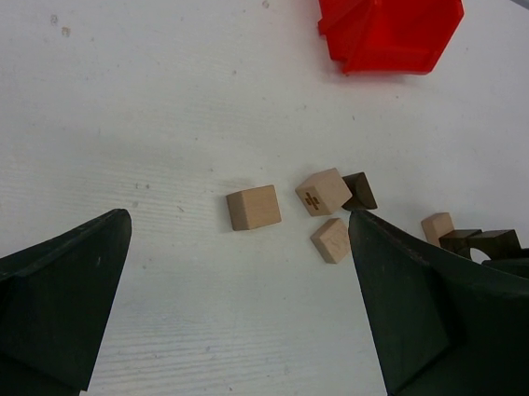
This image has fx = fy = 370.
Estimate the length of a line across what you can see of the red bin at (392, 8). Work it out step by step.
Physical span: about 13.8 cm
Opposite edges: (321, 11), (463, 11)
Span in pixels = 463 - 321 = 142 px
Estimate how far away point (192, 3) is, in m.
0.316
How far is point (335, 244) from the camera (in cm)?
32.4
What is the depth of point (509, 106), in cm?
51.6
